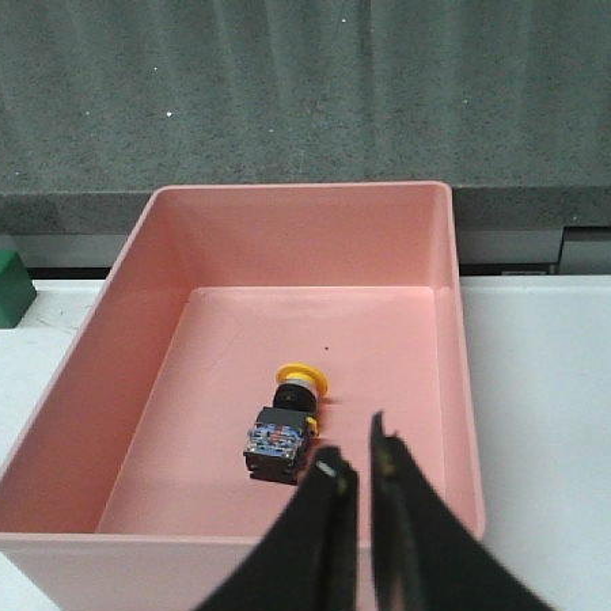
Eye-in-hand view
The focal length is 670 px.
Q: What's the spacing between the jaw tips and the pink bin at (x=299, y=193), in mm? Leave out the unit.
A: 443
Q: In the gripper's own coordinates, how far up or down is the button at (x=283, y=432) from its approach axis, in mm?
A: down by 155
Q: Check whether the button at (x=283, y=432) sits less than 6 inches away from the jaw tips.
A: nope
